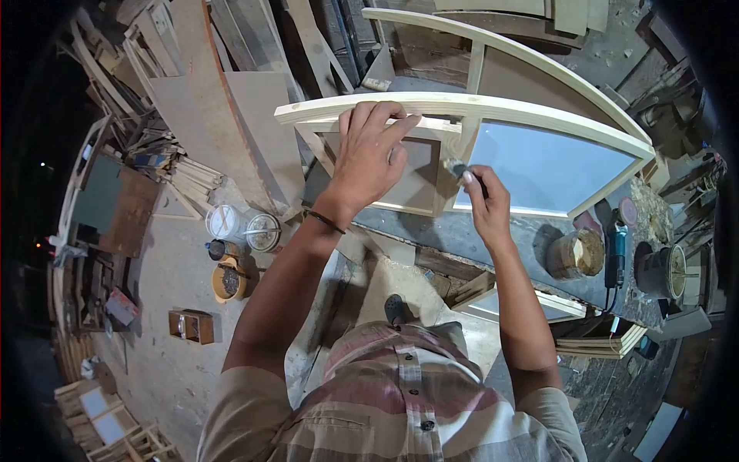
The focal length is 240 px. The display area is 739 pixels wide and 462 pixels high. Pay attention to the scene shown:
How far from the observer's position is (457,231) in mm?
598

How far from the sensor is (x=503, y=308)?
32.6 centimetres

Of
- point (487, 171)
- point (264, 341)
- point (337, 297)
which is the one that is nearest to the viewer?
point (264, 341)

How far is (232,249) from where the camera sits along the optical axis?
115.9cm

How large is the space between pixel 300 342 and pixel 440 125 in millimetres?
1152

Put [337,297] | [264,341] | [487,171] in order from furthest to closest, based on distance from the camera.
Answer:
[337,297]
[487,171]
[264,341]

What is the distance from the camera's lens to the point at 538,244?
1.782 ft

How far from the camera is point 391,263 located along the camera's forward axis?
1.355m

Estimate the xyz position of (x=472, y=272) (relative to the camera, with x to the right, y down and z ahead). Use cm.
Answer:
(49.1, 18.1, 106.0)

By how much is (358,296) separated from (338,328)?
0.216 m

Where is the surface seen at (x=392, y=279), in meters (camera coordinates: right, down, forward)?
(0.134, 0.253, 1.336)

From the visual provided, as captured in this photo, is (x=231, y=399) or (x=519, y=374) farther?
(x=519, y=374)

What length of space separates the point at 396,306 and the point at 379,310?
9.8cm

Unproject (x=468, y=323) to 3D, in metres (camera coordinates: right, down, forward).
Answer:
(0.551, 0.492, 1.183)

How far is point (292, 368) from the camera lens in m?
1.039

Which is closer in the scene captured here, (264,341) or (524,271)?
(264,341)

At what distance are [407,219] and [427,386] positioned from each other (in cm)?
44.2

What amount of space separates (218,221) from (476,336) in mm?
1497

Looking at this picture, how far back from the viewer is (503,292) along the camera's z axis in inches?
12.83

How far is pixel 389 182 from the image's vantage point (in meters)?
0.278

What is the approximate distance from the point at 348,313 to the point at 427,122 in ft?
3.951

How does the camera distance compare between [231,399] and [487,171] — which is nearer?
[231,399]

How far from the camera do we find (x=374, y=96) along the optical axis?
0.261m
